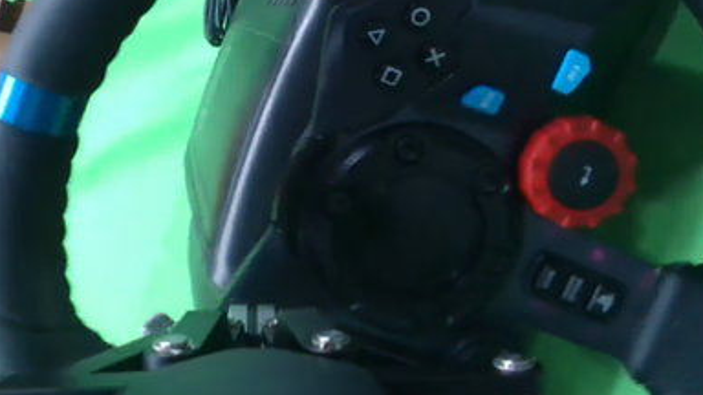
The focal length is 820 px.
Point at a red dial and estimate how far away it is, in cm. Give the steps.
Position in the image: (579, 161)
Endpoints: (519, 172), (634, 172)
Apparent span = 634 - 519 = 115 px
Real span ≈ 3.8 cm
Depth = focal length · real span / apparent span = 820 · 3.8 / 115 = 27.1 cm
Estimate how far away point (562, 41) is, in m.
0.261
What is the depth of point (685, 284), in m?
0.269
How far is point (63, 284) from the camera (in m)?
0.248
